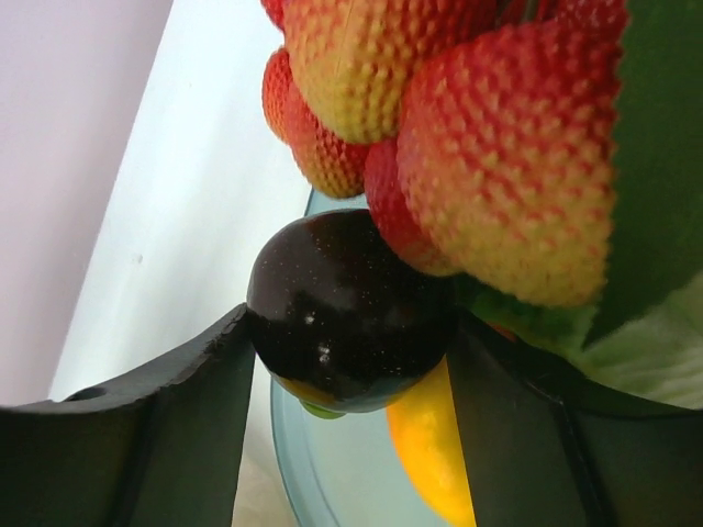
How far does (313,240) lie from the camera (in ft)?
0.38

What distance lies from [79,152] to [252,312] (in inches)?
17.96

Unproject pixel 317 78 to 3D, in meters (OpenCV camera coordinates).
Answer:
(-0.006, -0.030, 0.068)

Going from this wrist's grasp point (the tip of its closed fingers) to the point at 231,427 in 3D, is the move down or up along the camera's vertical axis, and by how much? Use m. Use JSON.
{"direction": "down", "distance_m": 0.025}

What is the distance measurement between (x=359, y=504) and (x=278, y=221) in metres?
0.19

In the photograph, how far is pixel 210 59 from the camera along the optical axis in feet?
1.24

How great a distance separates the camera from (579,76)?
0.05 m

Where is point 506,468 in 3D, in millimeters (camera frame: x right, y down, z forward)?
(31, 42, 89)

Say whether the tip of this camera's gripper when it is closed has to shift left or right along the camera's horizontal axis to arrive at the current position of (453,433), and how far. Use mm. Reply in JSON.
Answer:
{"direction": "right", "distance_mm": 35}

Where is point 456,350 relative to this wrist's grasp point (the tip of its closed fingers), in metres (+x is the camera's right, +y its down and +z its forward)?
(0.032, 0.009, -0.018)

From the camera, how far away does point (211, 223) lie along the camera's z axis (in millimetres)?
348

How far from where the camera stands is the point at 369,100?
66mm

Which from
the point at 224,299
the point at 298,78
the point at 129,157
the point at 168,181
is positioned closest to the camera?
the point at 298,78

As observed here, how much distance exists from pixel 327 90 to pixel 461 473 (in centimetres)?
13.4

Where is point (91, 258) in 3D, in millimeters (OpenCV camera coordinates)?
(-303, -9, 487)

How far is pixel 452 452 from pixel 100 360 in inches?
16.53

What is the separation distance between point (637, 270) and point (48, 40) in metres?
0.53

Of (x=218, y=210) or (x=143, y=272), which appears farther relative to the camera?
(x=143, y=272)

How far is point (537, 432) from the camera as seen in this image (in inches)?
2.89

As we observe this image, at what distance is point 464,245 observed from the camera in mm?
56

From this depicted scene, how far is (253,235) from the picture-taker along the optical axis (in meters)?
0.32

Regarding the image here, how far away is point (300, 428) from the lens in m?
0.17

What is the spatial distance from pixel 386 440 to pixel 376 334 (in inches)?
3.80

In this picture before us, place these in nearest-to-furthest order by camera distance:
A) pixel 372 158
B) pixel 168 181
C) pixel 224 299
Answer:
pixel 372 158 → pixel 224 299 → pixel 168 181

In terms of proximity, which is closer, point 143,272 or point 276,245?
point 276,245

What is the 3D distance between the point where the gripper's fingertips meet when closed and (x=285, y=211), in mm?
164

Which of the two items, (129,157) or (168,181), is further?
(129,157)
